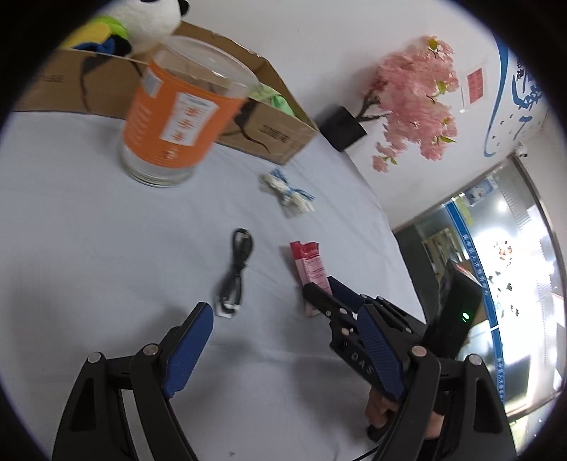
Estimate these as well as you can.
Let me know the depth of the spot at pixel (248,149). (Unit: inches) 10.9 in.
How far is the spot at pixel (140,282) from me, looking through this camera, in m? 0.123 m.
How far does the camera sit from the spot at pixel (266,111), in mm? 227 mm.
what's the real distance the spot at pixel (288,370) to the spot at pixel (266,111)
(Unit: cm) 27.8 cm.
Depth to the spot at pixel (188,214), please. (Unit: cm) 17.7 cm.
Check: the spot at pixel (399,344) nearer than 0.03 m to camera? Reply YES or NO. NO.
